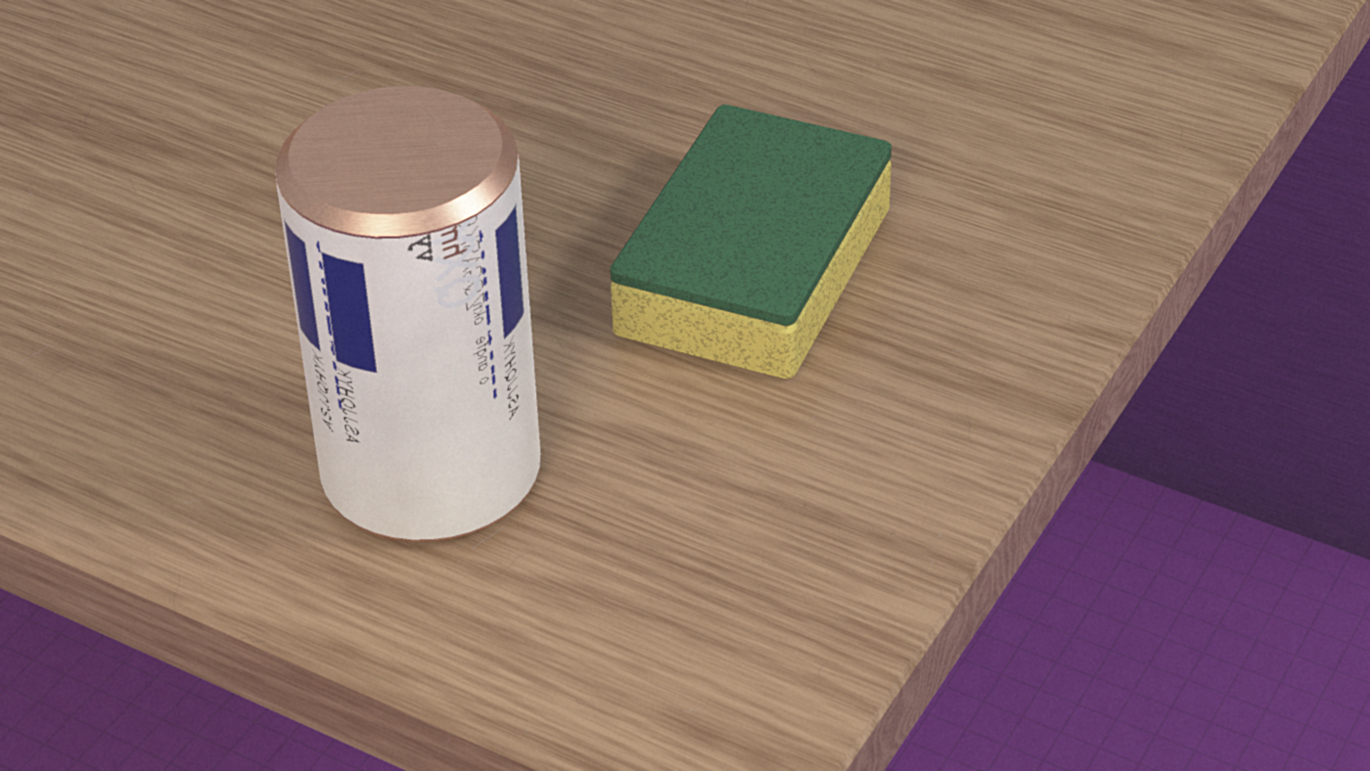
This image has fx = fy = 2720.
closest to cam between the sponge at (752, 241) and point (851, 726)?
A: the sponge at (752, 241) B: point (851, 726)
B: point (851, 726)
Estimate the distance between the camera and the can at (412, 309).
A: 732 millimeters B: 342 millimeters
A: 732 millimeters
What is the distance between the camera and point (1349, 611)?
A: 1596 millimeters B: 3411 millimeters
A: 1596 millimeters
